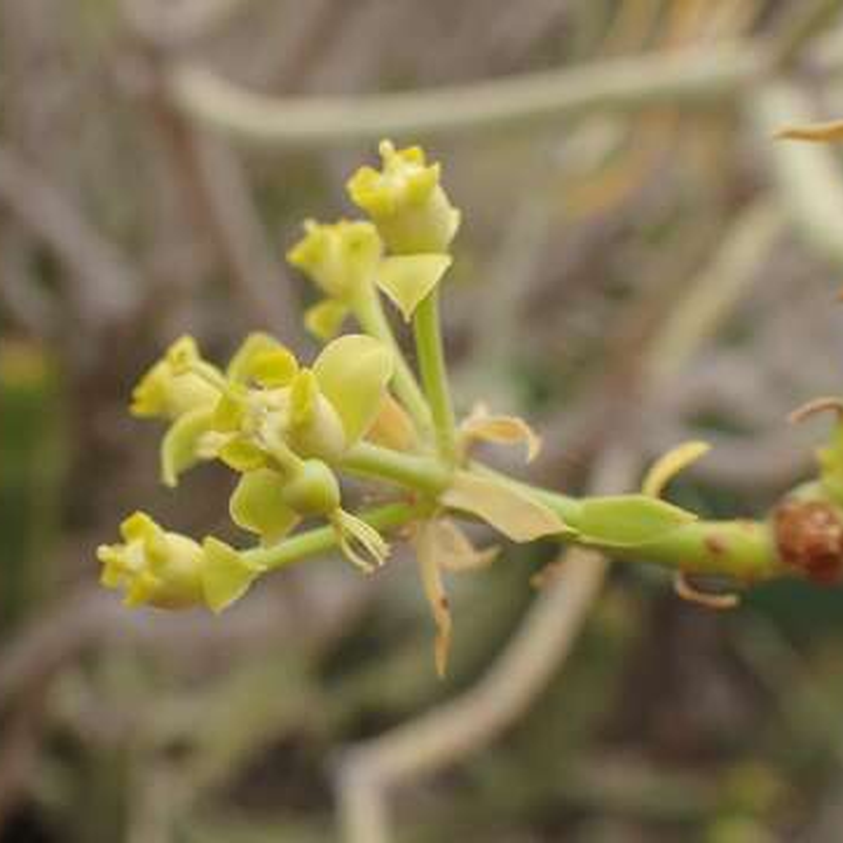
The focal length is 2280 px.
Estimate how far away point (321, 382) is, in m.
0.11
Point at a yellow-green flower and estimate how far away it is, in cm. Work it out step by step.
Pixel: (303, 403)
Endpoints: (209, 446), (394, 364)
Apparent size = √((394 - 209)² + (446 - 364)²) = 202 px
Real size ≈ 1.0 cm
Distance = focal length × real size / apparent size = 2280 × 1.0 / 202 = 11.3 cm
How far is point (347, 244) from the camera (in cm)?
12.6
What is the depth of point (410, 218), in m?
0.12
